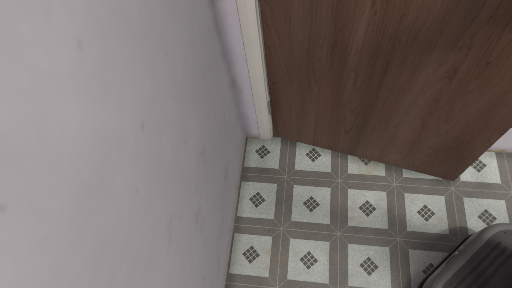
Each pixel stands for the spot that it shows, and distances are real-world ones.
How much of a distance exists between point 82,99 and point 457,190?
148.5 centimetres

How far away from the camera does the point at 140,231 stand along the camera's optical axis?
621 mm

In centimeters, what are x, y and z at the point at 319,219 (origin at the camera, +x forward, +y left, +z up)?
(147.3, -26.0, -30.9)

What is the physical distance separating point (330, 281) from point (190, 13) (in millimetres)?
1072

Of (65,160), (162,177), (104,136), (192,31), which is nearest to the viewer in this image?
(65,160)

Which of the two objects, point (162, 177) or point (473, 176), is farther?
point (473, 176)

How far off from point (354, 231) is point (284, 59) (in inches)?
29.31

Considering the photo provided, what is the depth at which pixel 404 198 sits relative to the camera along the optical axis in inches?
58.25

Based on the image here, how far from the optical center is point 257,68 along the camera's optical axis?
1.22 m

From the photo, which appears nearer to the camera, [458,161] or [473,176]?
[458,161]

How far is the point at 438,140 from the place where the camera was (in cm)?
127.0

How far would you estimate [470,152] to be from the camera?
1.27m

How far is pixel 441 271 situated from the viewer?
1.13m

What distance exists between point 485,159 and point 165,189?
4.603ft

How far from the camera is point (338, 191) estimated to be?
1.52 metres

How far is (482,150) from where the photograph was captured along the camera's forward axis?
4.058 ft

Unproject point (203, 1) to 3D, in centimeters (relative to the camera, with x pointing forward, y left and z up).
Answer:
(90.4, 13.2, 35.8)

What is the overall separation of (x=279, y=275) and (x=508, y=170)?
1.04 m

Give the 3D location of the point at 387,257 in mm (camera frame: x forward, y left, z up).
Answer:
(1381, -504, -435)

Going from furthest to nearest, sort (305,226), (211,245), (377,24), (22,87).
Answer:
(305,226) > (211,245) > (377,24) > (22,87)

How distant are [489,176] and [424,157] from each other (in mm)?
334

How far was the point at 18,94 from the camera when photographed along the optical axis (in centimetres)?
34.2
